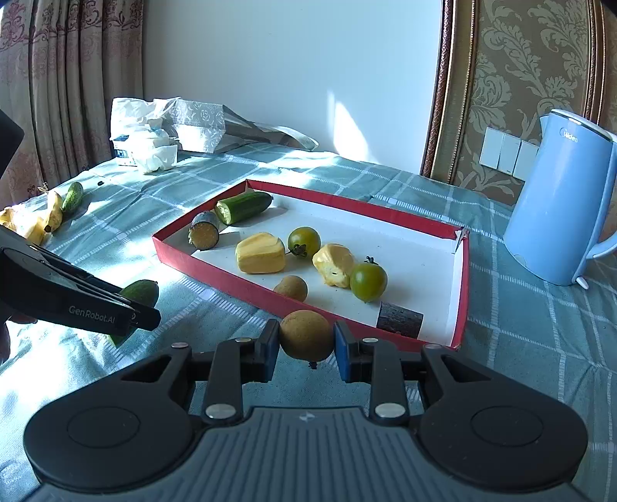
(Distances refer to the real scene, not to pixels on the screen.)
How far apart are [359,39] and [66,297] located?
2.656 ft

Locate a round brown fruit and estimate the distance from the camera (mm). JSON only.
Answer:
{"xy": [306, 335], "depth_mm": 130}

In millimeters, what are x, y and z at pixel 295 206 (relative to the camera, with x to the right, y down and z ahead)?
(-16, -72, 403)

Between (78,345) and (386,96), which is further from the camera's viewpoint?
(386,96)

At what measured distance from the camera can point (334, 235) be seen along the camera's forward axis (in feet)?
1.160

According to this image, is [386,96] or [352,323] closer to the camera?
[352,323]

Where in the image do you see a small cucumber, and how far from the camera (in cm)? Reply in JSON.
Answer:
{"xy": [73, 196], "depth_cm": 39.9}

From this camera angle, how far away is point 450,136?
1.811 ft

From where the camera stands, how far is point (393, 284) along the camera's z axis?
0.285m

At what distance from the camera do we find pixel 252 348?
0.323 feet

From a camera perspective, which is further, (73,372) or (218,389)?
(73,372)

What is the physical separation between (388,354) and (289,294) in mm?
162

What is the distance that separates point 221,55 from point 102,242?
0.851m

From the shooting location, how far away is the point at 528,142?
1.516 ft

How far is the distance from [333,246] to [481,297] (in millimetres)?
177

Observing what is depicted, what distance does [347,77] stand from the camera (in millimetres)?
676

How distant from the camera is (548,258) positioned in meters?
0.297

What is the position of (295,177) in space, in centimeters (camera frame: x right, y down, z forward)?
(-2.1, -14.7, 51.7)

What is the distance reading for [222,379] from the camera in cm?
7.0
